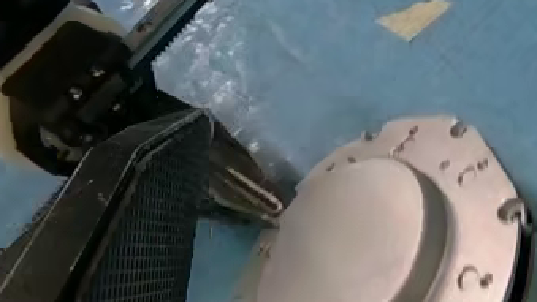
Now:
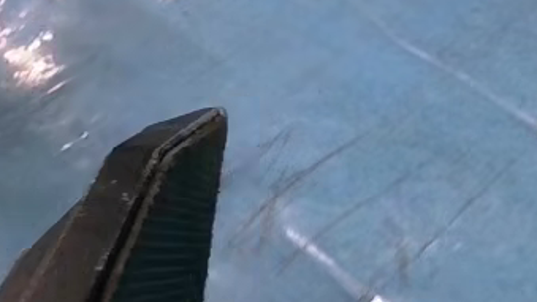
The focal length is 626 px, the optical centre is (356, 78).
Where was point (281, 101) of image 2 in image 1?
out of view
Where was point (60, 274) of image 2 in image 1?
on the gripper
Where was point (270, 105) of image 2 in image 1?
out of view
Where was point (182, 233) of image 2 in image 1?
on the gripper
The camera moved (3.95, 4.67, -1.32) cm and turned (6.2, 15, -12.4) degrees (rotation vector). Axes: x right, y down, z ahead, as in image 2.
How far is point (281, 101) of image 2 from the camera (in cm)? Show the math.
Match in image 1: out of view, so can't triangulate
Depth by eye ≈ 20.6 cm
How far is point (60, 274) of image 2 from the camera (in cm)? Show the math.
Match in image 1: it moves with the camera, so can't triangulate
Depth by eye ≈ 6.2 cm
